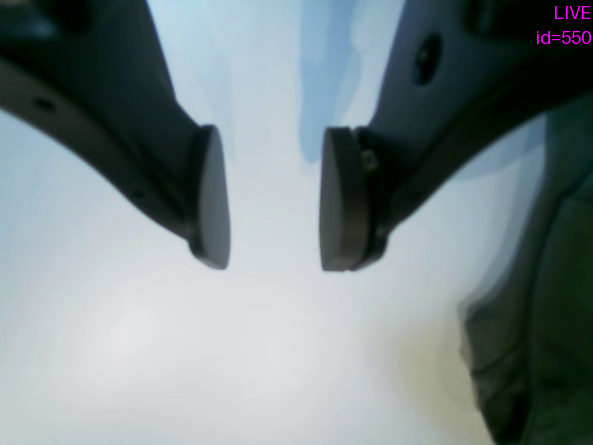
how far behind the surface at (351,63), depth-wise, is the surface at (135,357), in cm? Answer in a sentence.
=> From the camera, the surface at (135,357) is more distant than the surface at (351,63) by 3.6 cm.
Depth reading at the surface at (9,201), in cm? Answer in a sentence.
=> The range from the camera to the surface at (9,201) is 21.4 cm.
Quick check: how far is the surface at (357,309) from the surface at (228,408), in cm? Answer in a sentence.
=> The 3D distance between the surface at (357,309) and the surface at (228,408) comes to 11.1 cm.
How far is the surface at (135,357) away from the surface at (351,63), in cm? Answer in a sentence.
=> The estimated distance from the surface at (351,63) to the surface at (135,357) is 22.9 cm.
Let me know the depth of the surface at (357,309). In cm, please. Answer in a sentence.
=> From the viewpoint of this photo, the surface at (357,309) is 21.2 cm away.
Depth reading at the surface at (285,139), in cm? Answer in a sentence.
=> Along the camera's viewing axis, the surface at (285,139) is 19.5 cm out.
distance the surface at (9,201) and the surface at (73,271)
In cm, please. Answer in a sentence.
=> The 3D distance between the surface at (9,201) and the surface at (73,271) comes to 6.2 cm.
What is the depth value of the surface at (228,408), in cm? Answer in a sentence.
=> The surface at (228,408) has a depth from the camera of 22.7 cm.
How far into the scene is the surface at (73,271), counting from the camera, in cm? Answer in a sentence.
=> Relative to the camera, the surface at (73,271) sits at a depth of 21.8 cm.
